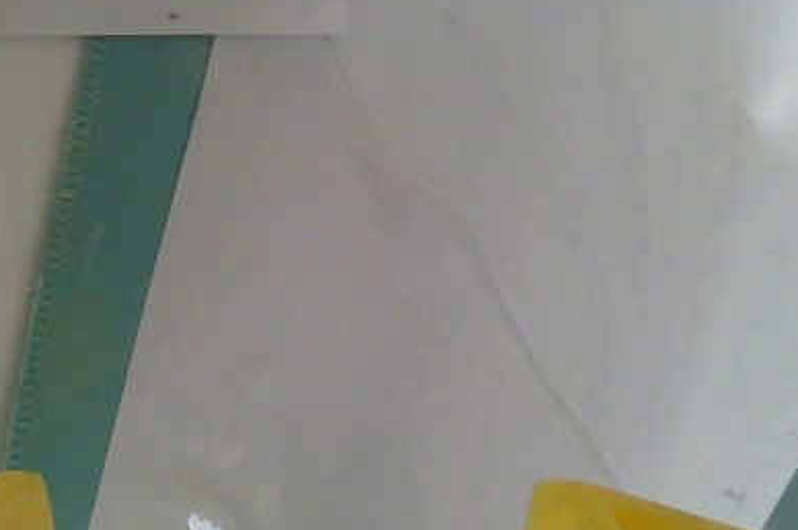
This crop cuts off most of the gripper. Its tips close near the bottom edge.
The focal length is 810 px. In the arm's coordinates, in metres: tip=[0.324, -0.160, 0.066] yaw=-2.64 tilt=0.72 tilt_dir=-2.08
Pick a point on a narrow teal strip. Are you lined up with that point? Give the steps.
Narrow teal strip: at (112, 231)
Spot straight below the gripper: (101, 397)
Gap right in the image ≈ 0.003 m
Gap up in the image ≈ 0.029 m
Image right, in the arm's axes = (cos(yaw), sin(yaw)) = (cos(-2.64), sin(-2.64)) = (-0.877, -0.481)
Image up, in the arm's axes = (-sin(yaw), cos(yaw)) = (0.481, -0.877)
Move = gap right × image right + gap up × image up = 0.003 × (-0.877, -0.481) + 0.029 × (0.481, -0.877) = (0.011, -0.027) m
New position = tip + move = (0.324, -0.160) + (0.011, -0.027) = (0.335, -0.187) m
Length of the move = √(0.011² + (-0.027)²) = 0.029 m
Lined up (within 0.02 m)? 0.029 ≥ 0.02, so no
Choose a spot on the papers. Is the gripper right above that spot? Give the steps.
Papers: at (554, 87)
Spot straight below the gripper: (101, 397)
Gap right in the image ≈ 0.118 m
Gap up in the image ≈ 0.059 m
Image right, in the arm's axes = (cos(yaw), sin(yaw)) = (cos(-2.64), sin(-2.64)) = (-0.877, -0.481)
Image up, in the arm's axes = (-sin(yaw), cos(yaw)) = (0.481, -0.877)
Move = gap right × image right + gap up × image up = 0.118 × (-0.877, -0.481) + 0.059 × (0.481, -0.877) = (-0.075, -0.109) m
New position = tip + move = (0.324, -0.160) + (-0.075, -0.109) = (0.249, -0.269) m
Length of the move = √((-0.075)² + (-0.109)²) = 0.132 m
Lined up (within 0.02 m)? 0.132 ≥ 0.02, so no
